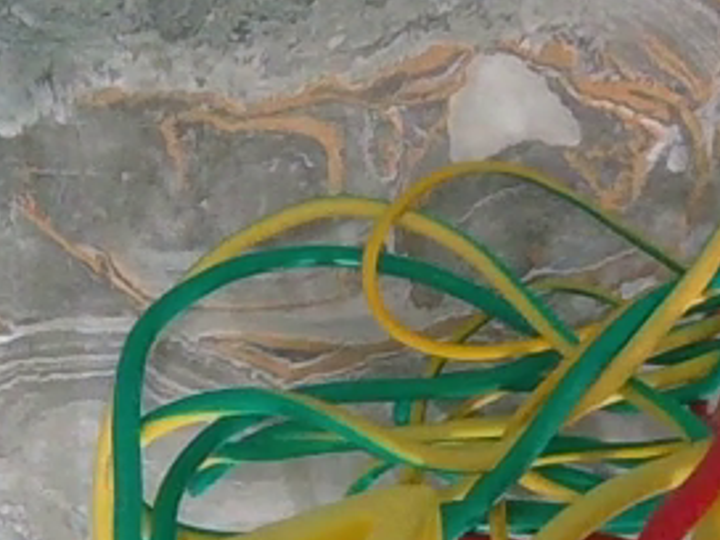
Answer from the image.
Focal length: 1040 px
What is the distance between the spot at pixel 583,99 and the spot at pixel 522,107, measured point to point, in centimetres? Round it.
about 1 centimetre
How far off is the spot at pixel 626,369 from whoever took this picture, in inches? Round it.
about 5 inches
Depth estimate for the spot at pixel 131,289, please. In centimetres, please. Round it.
about 18 centimetres
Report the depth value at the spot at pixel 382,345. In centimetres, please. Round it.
about 17 centimetres
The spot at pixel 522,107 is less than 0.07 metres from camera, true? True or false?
false
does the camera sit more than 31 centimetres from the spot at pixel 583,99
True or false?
false
